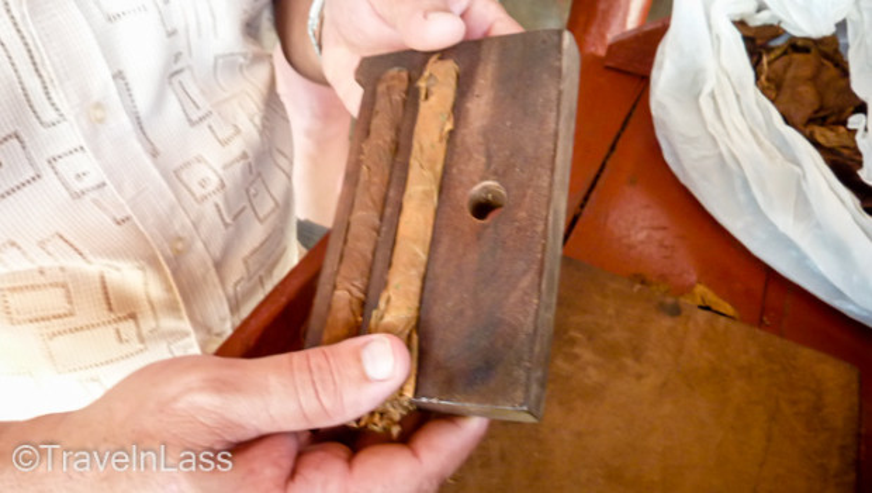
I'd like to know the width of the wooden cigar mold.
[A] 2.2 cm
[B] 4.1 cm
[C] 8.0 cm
C
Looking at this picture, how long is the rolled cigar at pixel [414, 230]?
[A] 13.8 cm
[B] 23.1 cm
A
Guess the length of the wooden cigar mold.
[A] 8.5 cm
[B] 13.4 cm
B
